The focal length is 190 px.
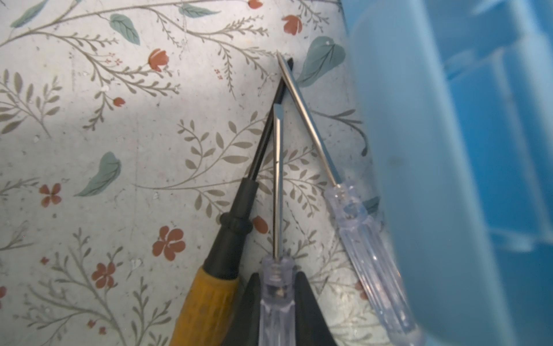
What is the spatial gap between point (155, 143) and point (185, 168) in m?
0.021

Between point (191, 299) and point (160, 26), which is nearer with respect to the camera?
point (191, 299)

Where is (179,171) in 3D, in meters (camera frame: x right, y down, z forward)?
(-0.052, -0.001, 0.104)

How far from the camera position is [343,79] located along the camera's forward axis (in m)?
0.107

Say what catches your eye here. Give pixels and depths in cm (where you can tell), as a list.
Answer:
- clear-handled screwdriver (278, 179)
- box wall (419, 179)
- yellow-handled screwdriver (215, 287): 8.3 cm

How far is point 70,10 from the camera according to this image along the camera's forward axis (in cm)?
11.2

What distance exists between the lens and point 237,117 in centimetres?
10.6

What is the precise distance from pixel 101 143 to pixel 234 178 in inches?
2.96

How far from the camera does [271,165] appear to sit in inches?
4.09

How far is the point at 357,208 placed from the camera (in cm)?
9.6

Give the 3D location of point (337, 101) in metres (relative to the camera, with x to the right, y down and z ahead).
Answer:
(0.033, -0.037, 0.106)

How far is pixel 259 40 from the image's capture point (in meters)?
0.110

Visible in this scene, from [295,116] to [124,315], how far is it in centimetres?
13.0

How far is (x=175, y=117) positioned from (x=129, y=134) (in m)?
0.026

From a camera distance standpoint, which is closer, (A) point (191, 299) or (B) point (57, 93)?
(A) point (191, 299)

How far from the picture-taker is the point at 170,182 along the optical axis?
0.339 feet

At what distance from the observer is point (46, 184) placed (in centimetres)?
10.4
